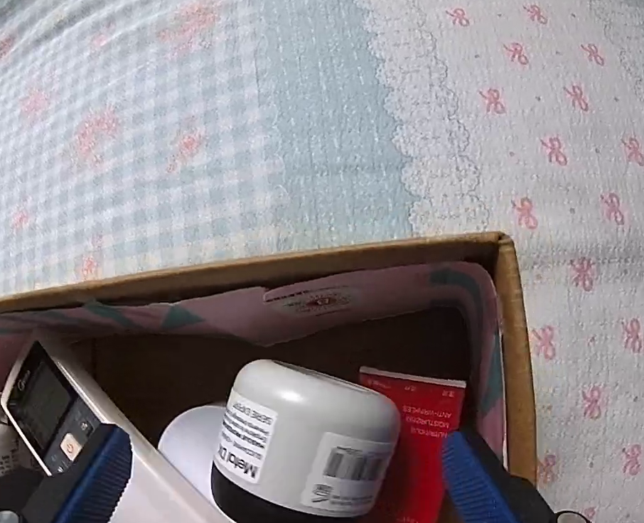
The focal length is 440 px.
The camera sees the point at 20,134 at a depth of 11.9 inches.
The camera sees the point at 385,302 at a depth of 6.2 inches.
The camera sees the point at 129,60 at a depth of 10.9 inches.
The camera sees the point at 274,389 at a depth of 5.1 inches.
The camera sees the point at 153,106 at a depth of 10.2 inches.
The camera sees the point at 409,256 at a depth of 4.3 inches.
